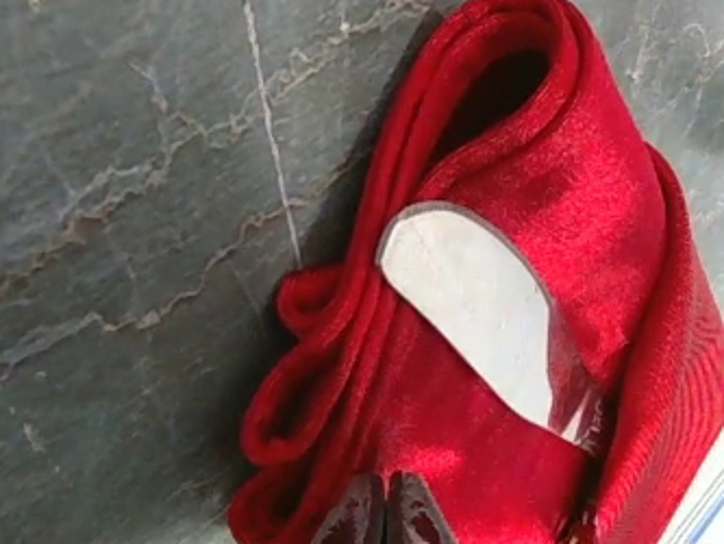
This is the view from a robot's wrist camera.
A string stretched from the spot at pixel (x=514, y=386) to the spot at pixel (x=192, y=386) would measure 0.075 m.
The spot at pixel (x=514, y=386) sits 0.169 m from the camera.
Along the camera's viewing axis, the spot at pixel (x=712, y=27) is 0.206 m out.
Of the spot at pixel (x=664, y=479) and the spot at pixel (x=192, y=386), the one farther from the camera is the spot at pixel (x=664, y=479).
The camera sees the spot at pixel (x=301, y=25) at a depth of 0.101 m.
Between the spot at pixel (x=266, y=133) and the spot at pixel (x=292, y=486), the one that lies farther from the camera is the spot at pixel (x=292, y=486).
